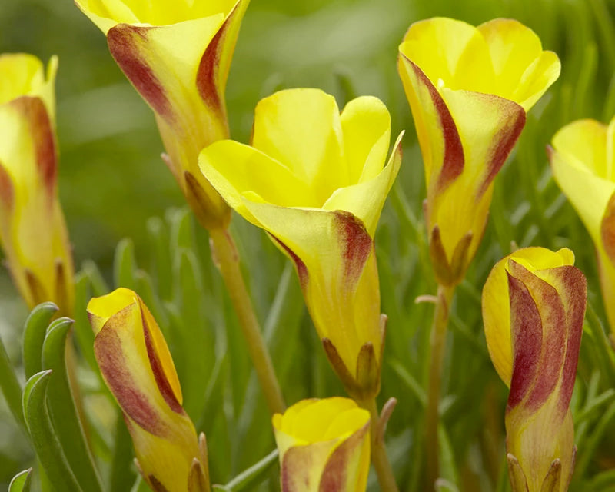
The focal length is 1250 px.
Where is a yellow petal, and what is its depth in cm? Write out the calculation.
Position in the image: (330, 273)
Endpoints: (294, 208), (377, 356)
Span in the image = sqrt((377 - 294)**2 + (356 - 208)**2) = 170 px
Actual span ~ 2.0 cm
Depth = focal length * actual span / span in the image = 1250 * 2.0 / 170 = 14.7 cm
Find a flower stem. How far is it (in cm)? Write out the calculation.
Position in the image: (246, 317)
Endpoints: (217, 229), (278, 412)
Span in the image = sqrt((278 - 217)**2 + (412 - 229)**2) = 193 px
Actual span ~ 2.6 cm
Depth = focal length * actual span / span in the image = 1250 * 2.6 / 193 = 16.8 cm
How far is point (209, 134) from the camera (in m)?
0.160
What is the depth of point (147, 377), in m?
0.148
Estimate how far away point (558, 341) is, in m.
0.144
